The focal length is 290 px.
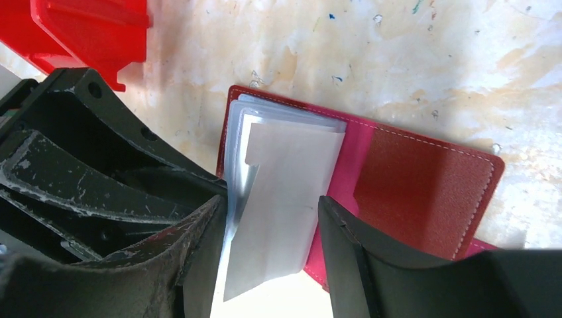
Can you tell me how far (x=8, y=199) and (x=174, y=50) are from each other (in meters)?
0.16

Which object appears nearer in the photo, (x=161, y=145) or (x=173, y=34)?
(x=161, y=145)

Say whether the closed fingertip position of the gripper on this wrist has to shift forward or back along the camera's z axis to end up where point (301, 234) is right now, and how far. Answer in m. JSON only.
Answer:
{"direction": "forward", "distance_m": 0.023}

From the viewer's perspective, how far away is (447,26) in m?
0.13

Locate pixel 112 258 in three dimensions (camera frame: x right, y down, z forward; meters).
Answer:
(-0.043, 0.025, 0.071)

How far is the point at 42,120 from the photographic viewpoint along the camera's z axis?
11.9 cm

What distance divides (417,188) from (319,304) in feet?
0.34

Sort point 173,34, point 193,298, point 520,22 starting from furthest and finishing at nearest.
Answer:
point 173,34
point 520,22
point 193,298

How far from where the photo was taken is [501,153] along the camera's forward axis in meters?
0.13

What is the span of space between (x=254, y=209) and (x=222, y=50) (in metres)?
0.12

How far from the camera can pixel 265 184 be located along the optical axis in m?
0.14

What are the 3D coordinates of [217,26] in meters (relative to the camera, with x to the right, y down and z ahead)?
(-0.044, -0.094, 0.199)

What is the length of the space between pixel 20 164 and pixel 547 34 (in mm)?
205

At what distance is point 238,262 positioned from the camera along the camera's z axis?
0.15 metres

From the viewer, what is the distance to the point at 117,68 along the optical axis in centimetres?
22.4

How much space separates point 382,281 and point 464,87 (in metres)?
0.11

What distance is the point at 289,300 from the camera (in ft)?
0.67

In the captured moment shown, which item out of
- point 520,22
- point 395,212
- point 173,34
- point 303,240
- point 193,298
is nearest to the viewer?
point 193,298

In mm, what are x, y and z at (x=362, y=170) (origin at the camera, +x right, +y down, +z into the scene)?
(46, 5, 160)

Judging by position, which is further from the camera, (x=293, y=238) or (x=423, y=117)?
(x=293, y=238)

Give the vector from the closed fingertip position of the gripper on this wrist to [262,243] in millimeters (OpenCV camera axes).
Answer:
(-6, 24, 5)

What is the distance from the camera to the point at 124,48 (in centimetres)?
22.3

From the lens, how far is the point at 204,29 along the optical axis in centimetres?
20.6

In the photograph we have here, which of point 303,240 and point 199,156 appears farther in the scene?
point 199,156

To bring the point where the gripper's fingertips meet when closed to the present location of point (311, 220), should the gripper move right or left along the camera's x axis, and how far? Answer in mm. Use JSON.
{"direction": "right", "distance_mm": 22}

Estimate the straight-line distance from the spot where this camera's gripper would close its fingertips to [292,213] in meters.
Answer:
0.02

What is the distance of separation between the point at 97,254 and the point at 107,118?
0.217ft
